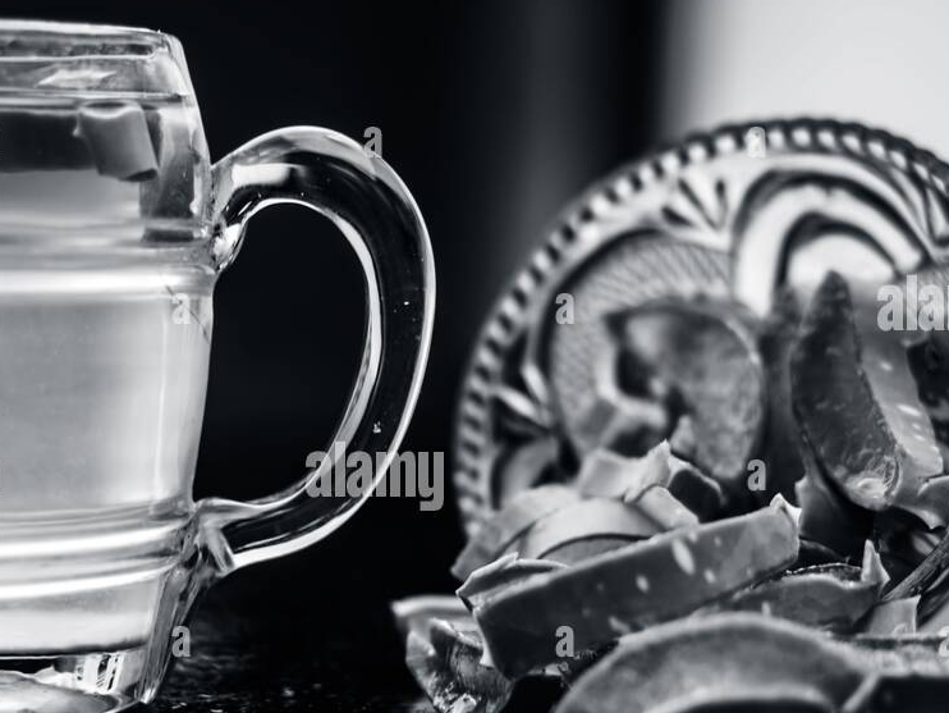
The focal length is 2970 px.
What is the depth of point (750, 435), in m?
0.57
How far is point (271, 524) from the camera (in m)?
0.50
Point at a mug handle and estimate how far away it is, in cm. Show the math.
Position in the image: (386, 324)
Edges: (303, 548), (347, 138)
Size in pixels = sqrt((347 - 303)**2 + (548 - 138)**2) = 412 px
Actual size ~ 6.8 cm
Depth = focal length * actual size / size in pixels = 2970 * 6.8 / 412 = 49.0 cm
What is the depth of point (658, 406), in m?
0.61
